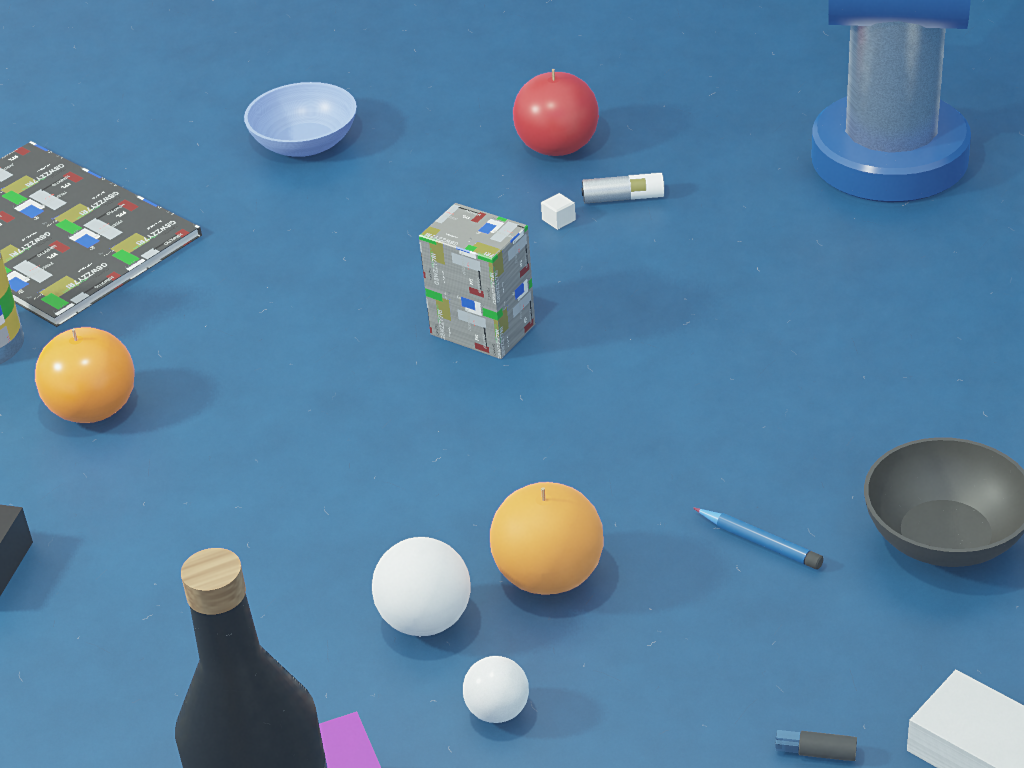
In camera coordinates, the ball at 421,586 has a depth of 1.3 meters.
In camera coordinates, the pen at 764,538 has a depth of 1.4 meters.
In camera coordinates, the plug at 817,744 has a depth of 1.3 meters.
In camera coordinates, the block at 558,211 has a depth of 1.7 meters.
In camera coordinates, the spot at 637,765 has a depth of 1.3 meters.
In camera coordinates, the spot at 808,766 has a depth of 1.3 meters.
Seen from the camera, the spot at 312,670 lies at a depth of 1.3 meters.
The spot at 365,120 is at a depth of 1.9 meters.
